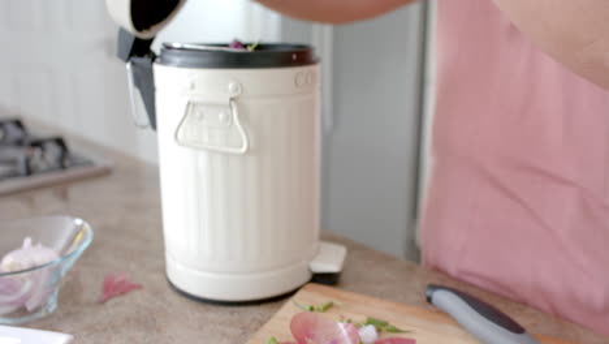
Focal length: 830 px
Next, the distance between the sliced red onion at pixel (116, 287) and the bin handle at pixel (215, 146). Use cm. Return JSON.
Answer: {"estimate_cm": 22.6}
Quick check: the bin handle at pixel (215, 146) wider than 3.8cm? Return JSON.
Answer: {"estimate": true}
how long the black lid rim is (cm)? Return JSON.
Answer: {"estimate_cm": 16.0}
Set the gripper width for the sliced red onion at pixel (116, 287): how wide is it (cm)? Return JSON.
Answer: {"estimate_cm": 2.7}
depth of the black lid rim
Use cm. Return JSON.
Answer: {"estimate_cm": 83.4}
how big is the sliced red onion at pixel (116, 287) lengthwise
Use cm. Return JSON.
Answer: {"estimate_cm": 4.6}
